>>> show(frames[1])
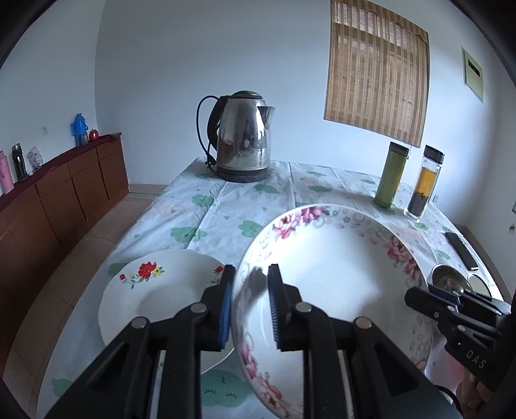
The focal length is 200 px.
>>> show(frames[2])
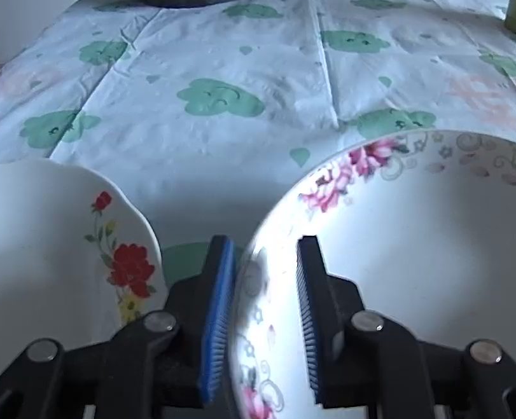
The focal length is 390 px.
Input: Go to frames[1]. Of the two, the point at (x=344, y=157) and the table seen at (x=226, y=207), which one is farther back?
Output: The point at (x=344, y=157).
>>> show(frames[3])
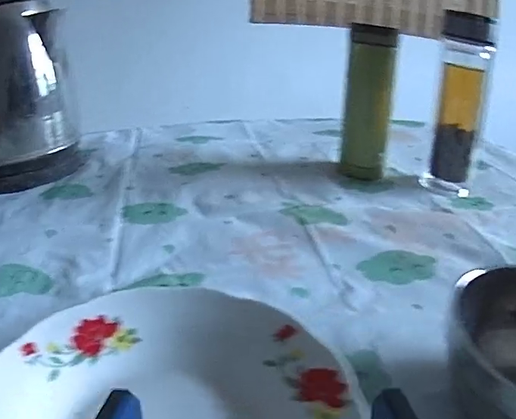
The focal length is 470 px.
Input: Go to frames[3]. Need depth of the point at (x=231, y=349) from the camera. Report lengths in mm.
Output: Roughly 233 millimetres.
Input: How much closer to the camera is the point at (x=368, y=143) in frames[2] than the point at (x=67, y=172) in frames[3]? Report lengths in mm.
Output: 383 millimetres.
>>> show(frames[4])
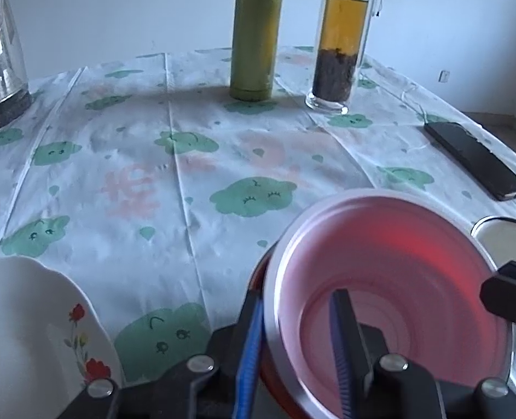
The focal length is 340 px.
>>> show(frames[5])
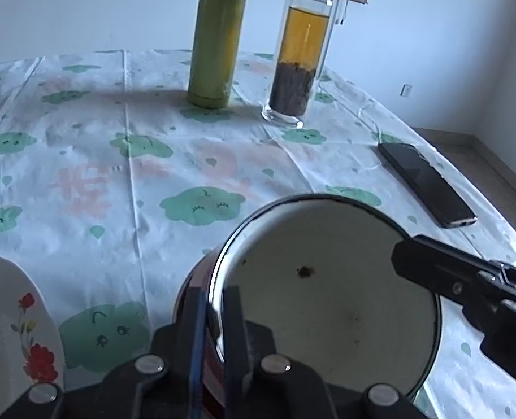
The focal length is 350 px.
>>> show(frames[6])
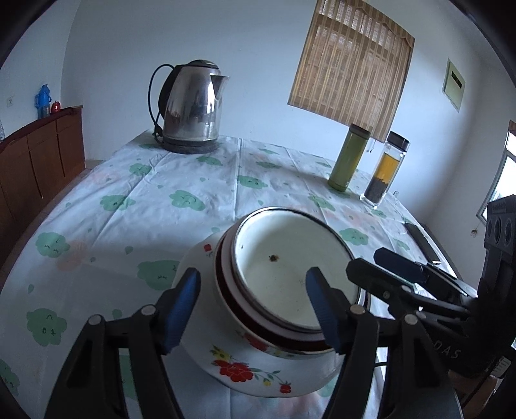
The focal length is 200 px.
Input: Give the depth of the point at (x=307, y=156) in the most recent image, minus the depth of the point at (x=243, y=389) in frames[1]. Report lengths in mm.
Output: 542 millimetres.
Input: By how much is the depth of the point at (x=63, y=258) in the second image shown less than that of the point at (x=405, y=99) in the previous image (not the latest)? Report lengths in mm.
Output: 2169 millimetres.
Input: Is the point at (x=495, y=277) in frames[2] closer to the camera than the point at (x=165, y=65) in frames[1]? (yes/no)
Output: Yes.
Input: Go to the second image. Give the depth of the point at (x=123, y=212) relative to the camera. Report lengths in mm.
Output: Roughly 158 millimetres.
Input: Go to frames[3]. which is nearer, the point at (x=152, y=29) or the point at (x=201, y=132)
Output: The point at (x=201, y=132).
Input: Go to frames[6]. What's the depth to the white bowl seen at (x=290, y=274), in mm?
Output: Roughly 166 millimetres.
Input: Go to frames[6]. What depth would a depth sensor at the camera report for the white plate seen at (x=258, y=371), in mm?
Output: Roughly 112 millimetres.
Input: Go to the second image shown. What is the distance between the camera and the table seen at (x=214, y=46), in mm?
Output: Roughly 322 millimetres.
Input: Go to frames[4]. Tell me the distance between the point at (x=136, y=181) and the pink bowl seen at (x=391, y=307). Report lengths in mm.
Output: Roughly 231 millimetres.
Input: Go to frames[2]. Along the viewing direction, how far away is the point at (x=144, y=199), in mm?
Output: Roughly 201 millimetres.
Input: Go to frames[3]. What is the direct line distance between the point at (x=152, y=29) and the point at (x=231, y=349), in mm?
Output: Roughly 1660 millimetres.
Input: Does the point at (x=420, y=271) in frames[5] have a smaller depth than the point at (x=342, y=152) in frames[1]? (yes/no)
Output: Yes.
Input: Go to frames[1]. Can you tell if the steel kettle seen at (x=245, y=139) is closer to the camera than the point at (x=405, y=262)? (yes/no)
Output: No.
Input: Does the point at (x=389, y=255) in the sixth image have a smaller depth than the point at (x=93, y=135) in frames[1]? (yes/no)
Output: Yes.
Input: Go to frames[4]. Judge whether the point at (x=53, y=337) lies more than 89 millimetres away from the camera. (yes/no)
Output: Yes.
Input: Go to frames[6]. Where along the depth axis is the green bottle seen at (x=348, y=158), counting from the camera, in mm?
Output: Roughly 453 millimetres.
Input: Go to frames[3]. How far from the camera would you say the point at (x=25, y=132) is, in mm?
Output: Roughly 504 millimetres.
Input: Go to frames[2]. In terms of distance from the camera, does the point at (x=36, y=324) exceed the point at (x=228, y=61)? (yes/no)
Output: No.
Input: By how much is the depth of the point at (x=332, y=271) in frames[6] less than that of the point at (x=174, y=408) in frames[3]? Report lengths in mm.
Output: 58 millimetres.
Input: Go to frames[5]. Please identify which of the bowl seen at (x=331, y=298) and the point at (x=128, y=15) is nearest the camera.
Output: The bowl seen at (x=331, y=298).
